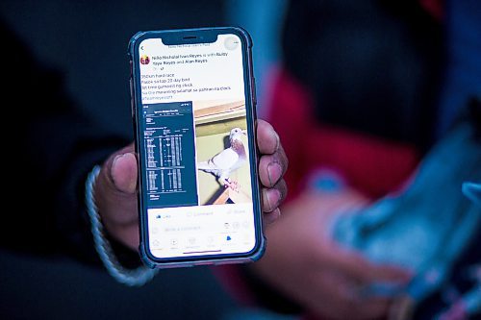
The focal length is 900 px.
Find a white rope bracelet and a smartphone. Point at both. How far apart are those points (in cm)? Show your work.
White rope bracelet: at (106, 246), depth ~ 58.9 cm
Smartphone: at (196, 146), depth ~ 56.1 cm
Gap across the image ~ 8.9 cm
Depth gap = 58.9 - 56.1 = 2.8 cm
Straight-line distance = sqrt(gap across the image**2 + depth gap**2) = sqrt(8.9**2 + 2.8**2) = 9.3 cm
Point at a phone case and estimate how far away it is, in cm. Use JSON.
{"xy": [253, 154], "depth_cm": 55.7}
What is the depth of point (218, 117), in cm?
56.2
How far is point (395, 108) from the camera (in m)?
0.759
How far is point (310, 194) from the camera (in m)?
0.779
